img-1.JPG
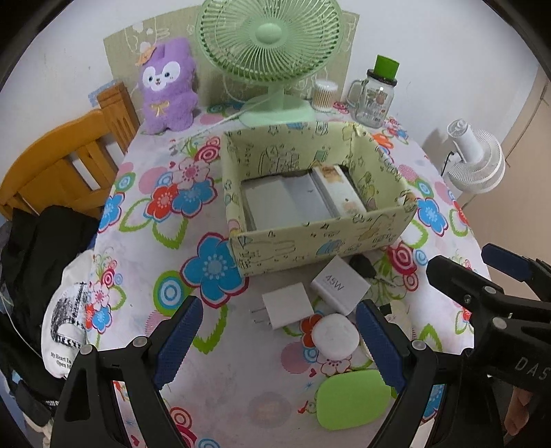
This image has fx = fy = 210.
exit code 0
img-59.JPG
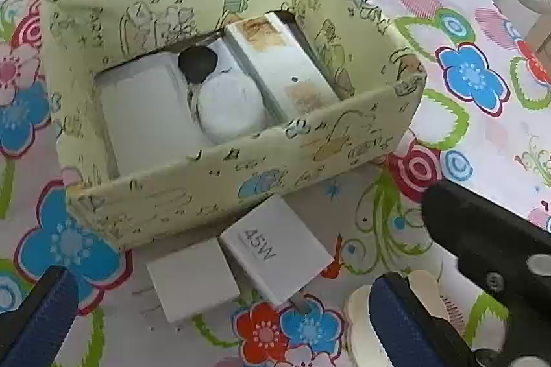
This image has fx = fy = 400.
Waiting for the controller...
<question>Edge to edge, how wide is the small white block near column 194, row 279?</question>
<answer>About 4.5cm.</answer>
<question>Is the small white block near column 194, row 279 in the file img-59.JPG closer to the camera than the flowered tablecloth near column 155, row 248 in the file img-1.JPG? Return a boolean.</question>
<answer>True</answer>
